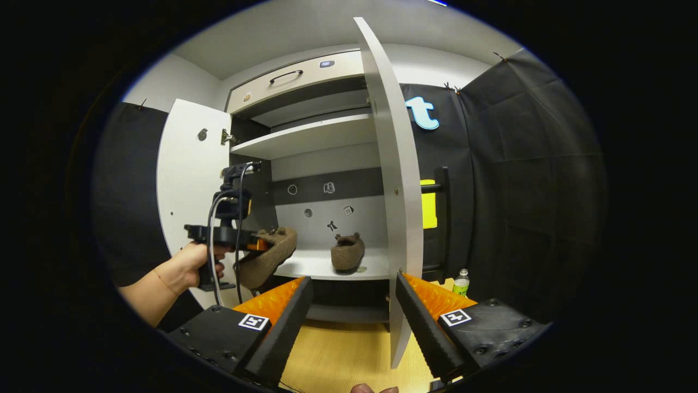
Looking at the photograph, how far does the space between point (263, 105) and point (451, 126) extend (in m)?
1.047

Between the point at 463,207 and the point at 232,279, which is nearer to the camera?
the point at 232,279

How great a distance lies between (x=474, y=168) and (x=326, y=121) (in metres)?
0.964

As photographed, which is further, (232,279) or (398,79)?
(398,79)

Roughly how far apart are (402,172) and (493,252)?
105.1 centimetres

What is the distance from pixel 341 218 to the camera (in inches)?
28.00

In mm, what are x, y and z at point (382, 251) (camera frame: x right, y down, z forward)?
(112, 198, 571)

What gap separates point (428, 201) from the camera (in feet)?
3.091

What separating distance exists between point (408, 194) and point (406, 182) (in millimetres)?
11

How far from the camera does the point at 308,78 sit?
37.7 cm

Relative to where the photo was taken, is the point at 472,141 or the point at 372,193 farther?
the point at 472,141

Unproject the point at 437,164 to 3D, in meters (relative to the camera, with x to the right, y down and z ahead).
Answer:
(0.513, -0.242, 0.918)

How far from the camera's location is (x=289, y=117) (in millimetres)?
621

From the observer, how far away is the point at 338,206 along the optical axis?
2.329 feet

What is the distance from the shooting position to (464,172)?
897 mm

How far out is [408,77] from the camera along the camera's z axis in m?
0.901

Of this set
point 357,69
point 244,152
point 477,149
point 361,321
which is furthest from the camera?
point 477,149

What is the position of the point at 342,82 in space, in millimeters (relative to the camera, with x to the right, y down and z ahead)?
(-21, -385, 394)

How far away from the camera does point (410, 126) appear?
128mm

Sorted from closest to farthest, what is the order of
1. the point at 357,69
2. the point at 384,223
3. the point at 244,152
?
the point at 357,69, the point at 244,152, the point at 384,223

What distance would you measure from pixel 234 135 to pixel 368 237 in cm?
68.0

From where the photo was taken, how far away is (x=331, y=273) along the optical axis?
0.437m

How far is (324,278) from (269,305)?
14.72 inches
